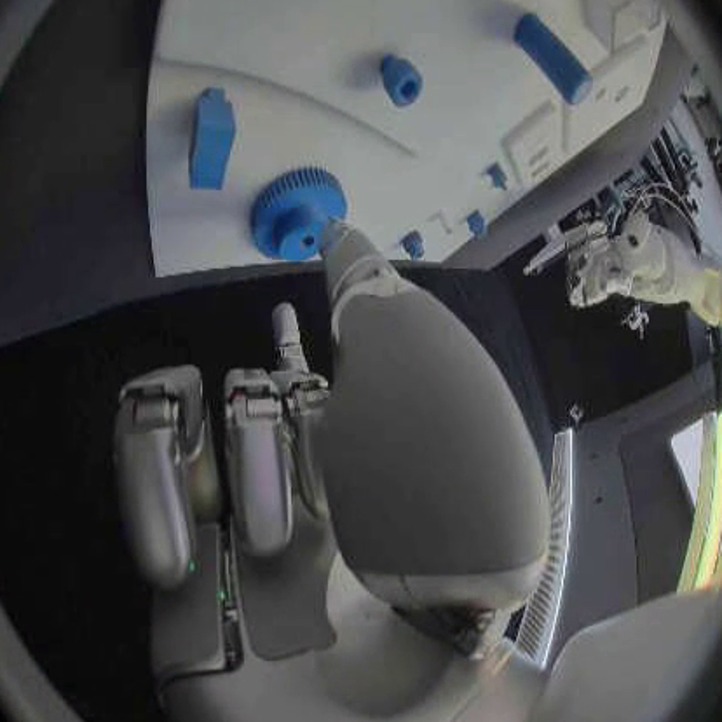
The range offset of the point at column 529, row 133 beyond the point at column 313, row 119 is 1.7 inches.
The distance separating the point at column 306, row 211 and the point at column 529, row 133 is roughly 7.2 inches.
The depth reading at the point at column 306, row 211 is 4.6 inches.
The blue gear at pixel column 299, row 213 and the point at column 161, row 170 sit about 2.9 inches from each other.
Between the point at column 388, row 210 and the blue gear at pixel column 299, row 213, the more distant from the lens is the point at column 388, row 210.
